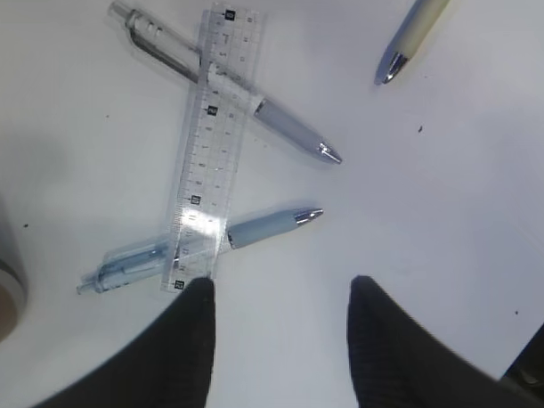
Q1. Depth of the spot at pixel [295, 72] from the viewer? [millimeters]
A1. Approximately 244 mm

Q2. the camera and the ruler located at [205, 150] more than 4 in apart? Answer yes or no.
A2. Yes

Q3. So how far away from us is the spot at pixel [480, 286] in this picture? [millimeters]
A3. Approximately 263 mm

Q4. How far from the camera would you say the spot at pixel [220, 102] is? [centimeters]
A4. Approximately 23.7 cm

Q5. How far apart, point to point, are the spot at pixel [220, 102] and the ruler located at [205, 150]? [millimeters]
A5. Approximately 27 mm

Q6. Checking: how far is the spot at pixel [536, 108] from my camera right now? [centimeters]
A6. Approximately 24.6 cm

